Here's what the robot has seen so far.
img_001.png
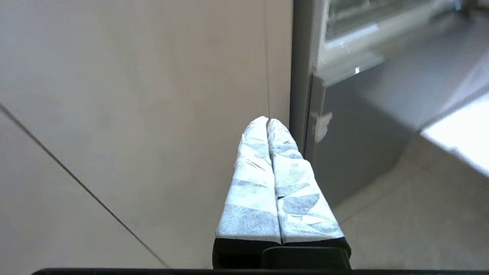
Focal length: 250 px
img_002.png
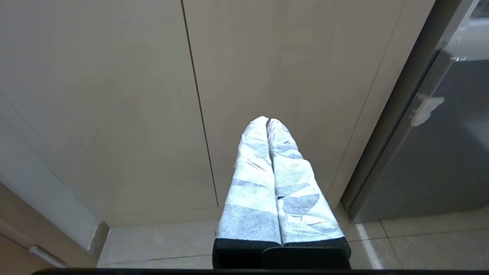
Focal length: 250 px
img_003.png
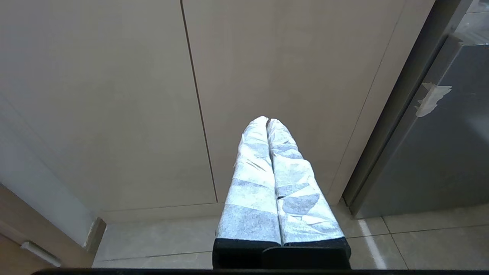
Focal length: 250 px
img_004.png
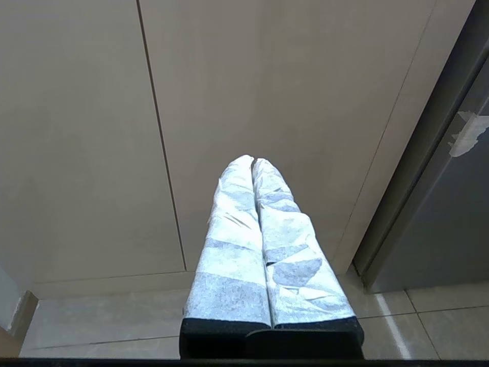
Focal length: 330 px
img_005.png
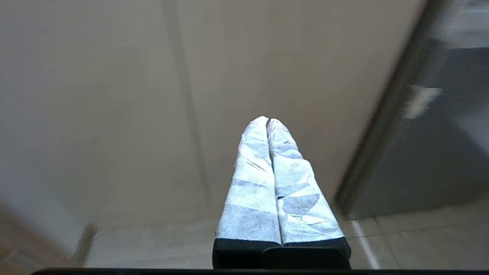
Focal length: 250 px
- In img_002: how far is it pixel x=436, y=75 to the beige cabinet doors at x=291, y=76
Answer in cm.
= 34.3
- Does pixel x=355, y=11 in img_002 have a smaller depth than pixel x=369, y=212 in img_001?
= yes
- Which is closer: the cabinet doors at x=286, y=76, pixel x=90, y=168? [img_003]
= cabinet doors at x=286, y=76
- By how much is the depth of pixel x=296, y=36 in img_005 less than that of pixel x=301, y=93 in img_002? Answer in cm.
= 11.8
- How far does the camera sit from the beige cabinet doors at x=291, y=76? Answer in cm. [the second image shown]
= 65.1
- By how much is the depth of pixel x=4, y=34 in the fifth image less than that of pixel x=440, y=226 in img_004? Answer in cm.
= 34.3
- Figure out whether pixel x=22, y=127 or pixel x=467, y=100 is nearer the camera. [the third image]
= pixel x=467, y=100
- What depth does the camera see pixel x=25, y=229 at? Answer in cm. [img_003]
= 86.6
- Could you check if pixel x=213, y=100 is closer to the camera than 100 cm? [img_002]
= yes
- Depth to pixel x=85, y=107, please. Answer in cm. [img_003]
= 68.9
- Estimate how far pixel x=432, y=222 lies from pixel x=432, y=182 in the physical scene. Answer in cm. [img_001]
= 21.1
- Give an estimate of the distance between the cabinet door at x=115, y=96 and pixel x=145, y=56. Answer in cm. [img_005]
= 15.1
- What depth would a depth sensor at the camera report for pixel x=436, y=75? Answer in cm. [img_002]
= 58.7
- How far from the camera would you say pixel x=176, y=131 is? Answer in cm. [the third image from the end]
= 77.4
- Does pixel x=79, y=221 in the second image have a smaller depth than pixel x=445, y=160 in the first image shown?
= yes
